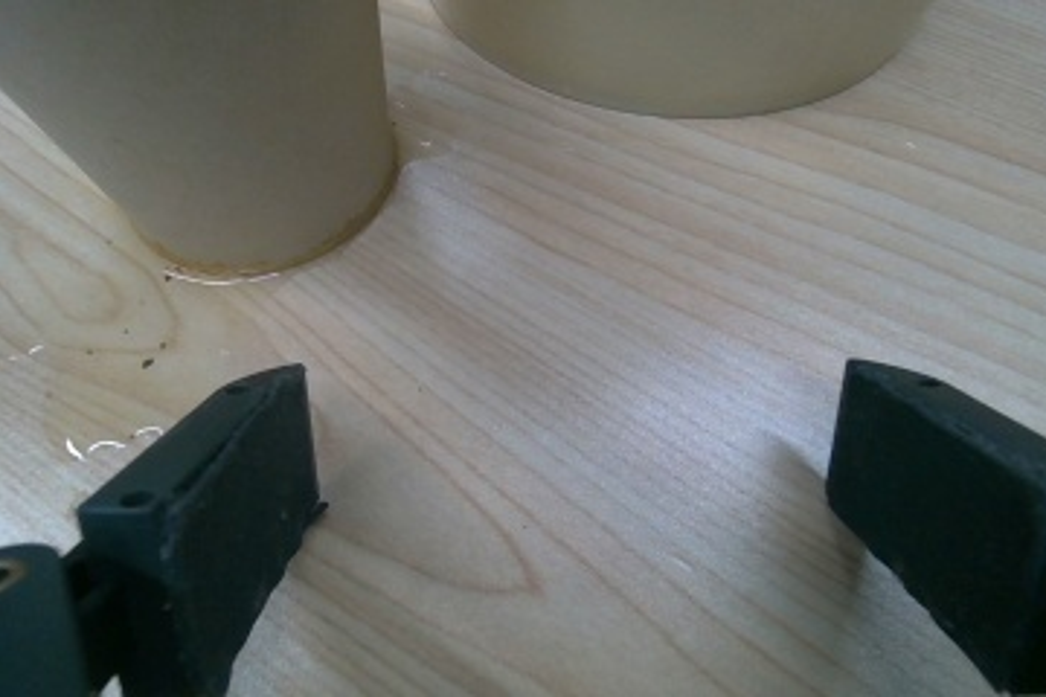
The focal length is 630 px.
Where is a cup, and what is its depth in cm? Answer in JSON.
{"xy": [672, 56], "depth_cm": 12.9}
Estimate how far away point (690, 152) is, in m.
0.14
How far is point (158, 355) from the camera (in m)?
0.11
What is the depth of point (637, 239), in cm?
12.6
